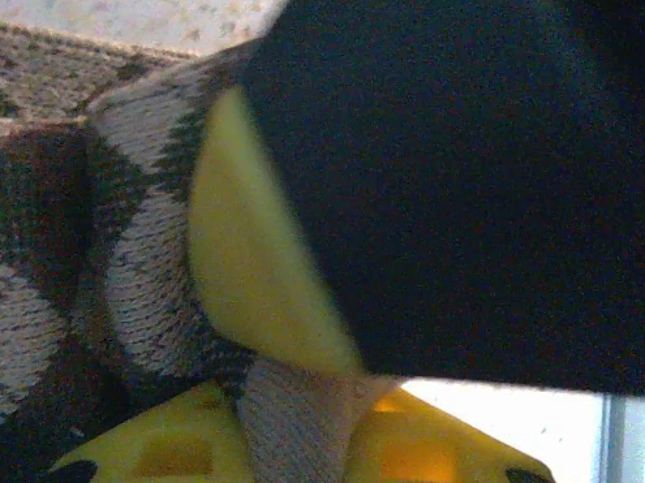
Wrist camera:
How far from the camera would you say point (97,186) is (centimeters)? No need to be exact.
The camera is 7 centimeters from point (97,186).
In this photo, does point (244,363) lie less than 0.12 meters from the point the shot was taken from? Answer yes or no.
yes
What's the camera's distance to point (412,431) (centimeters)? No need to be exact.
The camera is 7 centimeters from point (412,431).
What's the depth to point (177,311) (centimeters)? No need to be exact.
Its depth is about 8 centimeters.
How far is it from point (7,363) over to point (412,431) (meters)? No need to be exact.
About 0.06 meters apart.
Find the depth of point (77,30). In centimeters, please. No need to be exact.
It's roughly 9 centimeters from the lens.
